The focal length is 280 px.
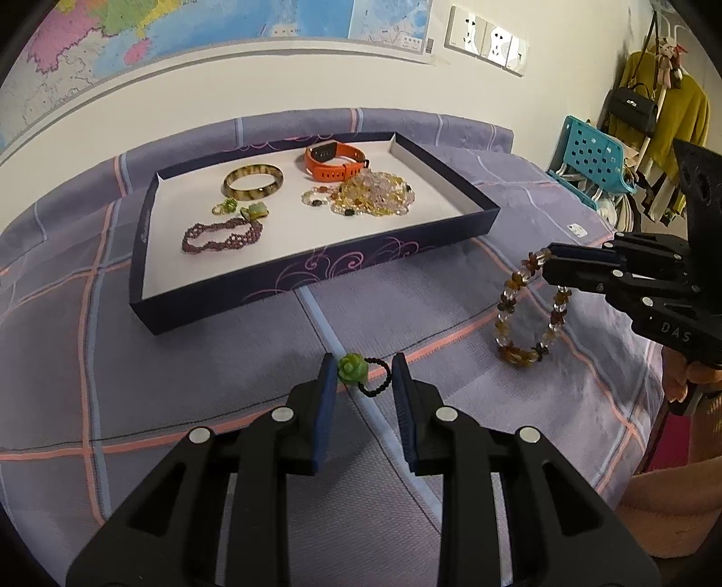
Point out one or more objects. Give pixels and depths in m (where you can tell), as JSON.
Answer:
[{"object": "flower-bead bracelet", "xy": [528, 312]}, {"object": "small green-rose ring", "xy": [361, 373]}, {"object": "checked purple tablecloth", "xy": [189, 361], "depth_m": 0.133}, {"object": "tray", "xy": [315, 267], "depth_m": 0.170}]

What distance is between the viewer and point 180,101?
0.23 metres

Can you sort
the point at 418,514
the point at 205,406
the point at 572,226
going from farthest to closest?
the point at 572,226
the point at 205,406
the point at 418,514

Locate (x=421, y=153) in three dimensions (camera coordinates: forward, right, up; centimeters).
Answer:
(29.7, 7.0, 16.5)

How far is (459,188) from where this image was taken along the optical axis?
0.27 m

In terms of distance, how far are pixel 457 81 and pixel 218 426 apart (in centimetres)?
58.0

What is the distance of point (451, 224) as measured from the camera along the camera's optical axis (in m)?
0.21

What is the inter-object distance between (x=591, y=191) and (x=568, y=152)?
14.7 centimetres

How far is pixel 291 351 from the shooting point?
14.9cm

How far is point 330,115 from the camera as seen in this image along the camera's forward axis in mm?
332

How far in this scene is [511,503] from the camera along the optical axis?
5.2cm

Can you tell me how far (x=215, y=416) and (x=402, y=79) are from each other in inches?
18.98

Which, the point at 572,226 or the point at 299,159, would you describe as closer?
the point at 299,159

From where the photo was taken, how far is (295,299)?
0.17m

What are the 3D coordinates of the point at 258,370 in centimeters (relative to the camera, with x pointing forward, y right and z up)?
(13.9, -5.7, -4.2)

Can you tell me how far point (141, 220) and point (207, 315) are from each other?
0.11 meters

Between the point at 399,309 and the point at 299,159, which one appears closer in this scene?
the point at 399,309

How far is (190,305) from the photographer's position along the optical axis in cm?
13.9
